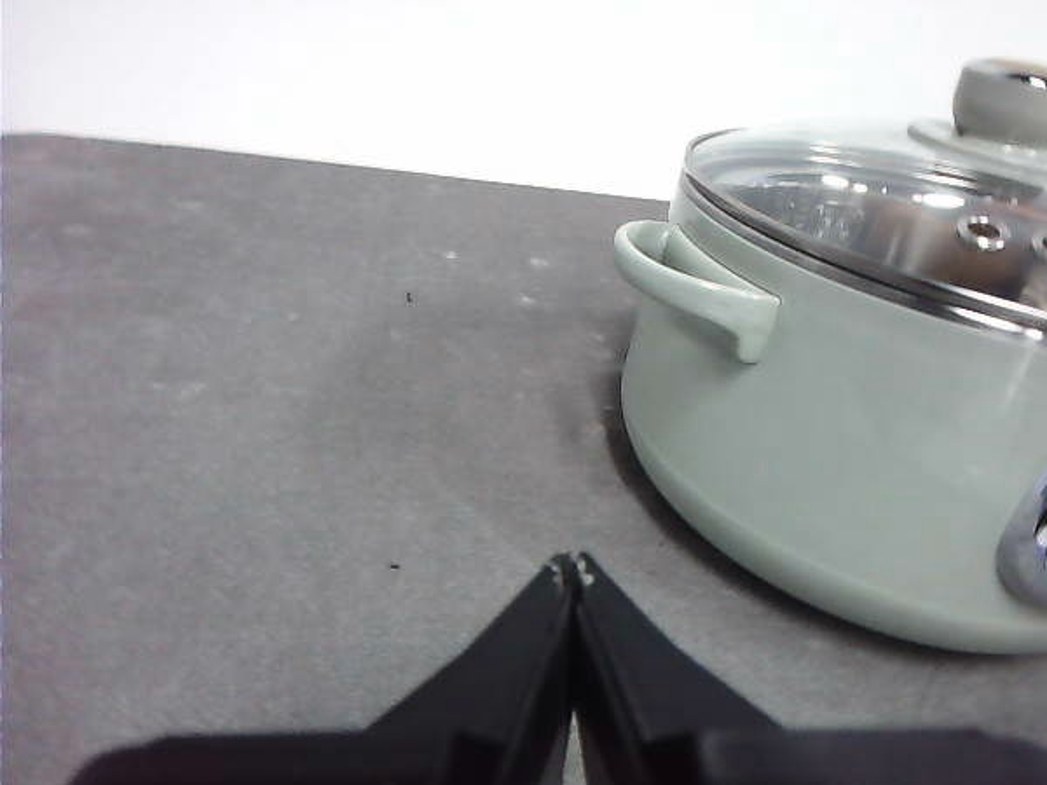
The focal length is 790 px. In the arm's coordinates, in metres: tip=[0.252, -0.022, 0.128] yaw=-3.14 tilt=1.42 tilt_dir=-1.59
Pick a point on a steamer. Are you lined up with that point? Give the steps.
Steamer: pixel (838, 454)
Going straight down, the gripper lands: below the image
Error right in the image ≈ 0.094 m
Error up in the image ≈ 0.121 m
Image right, in the arm's axes = (cos(yaw), sin(yaw)) = (cos(-3.14), sin(-3.14)) = (-1.000, -0.002)
Image up, in the arm's axes = (-sin(yaw), cos(yaw)) = (0.002, -1.000)
Move = error right × image right + error up × image up = 0.094 × (-1.000, -0.002) + 0.121 × (0.002, -1.000) = (-0.094, -0.121) m
Goal = tip + move = (0.252, -0.022) + (-0.094, -0.121) = (0.158, -0.143) m
Distance to move = √((-0.094)² + (-0.121)²) = 0.153 m
Lined up (within 0.02 m)? 0.153 ≥ 0.02, so no
